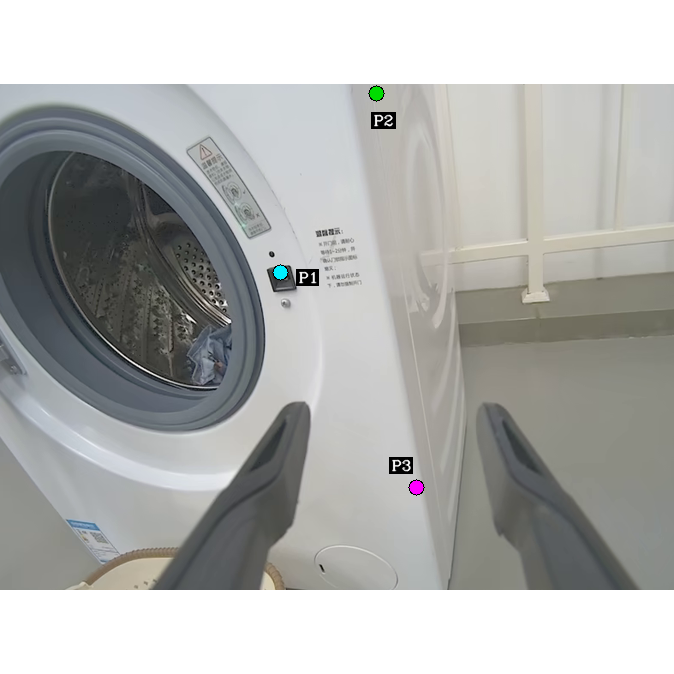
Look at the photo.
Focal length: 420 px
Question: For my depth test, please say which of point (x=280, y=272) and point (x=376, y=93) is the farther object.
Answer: Point (x=280, y=272).

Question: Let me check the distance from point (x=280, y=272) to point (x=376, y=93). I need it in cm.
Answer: 15.4 centimetres.

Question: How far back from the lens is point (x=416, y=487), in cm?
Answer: 40.4 centimetres.

